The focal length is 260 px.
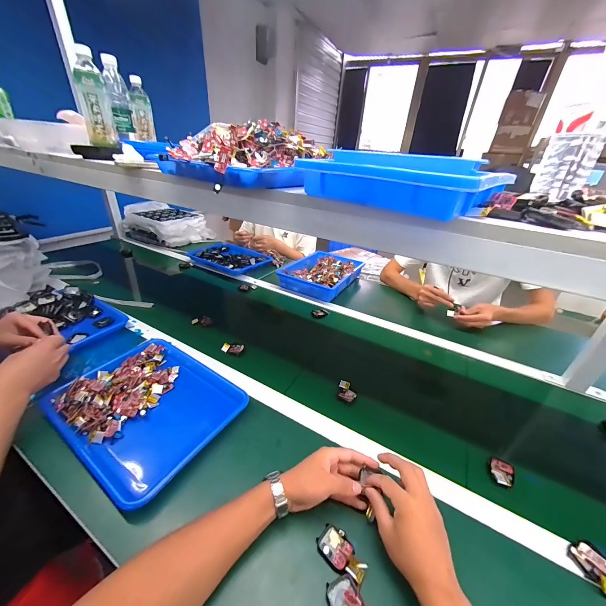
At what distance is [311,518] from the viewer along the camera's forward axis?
0.38m

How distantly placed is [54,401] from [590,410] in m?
1.15

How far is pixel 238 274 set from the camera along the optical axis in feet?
3.43

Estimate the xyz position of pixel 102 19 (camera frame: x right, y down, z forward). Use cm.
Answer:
(-78.9, -111.2, 104.0)

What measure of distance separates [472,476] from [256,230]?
124.5 centimetres

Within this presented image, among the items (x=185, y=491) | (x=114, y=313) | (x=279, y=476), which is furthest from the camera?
(x=114, y=313)

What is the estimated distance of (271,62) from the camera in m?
2.20

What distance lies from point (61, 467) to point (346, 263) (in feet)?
3.39

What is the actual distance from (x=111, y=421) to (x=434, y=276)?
106.6 cm

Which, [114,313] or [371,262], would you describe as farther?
[371,262]

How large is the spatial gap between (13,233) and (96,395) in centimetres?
59.7

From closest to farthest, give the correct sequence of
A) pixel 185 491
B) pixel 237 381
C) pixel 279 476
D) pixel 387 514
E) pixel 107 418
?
pixel 387 514
pixel 279 476
pixel 185 491
pixel 107 418
pixel 237 381

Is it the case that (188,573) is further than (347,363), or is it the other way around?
(347,363)

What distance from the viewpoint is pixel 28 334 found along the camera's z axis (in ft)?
1.84

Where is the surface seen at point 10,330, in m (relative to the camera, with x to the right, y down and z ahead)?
(-0.612, 0.057, 0.554)

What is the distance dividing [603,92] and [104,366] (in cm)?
99.3

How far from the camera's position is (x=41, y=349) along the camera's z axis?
501mm

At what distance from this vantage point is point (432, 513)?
0.33m

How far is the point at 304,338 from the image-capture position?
0.82m

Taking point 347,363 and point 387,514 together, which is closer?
point 387,514

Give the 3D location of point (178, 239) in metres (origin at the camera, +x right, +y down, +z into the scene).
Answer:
(-0.591, -0.302, 1.257)

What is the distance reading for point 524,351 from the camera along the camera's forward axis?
2.651 feet

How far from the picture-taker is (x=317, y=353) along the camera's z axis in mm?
821
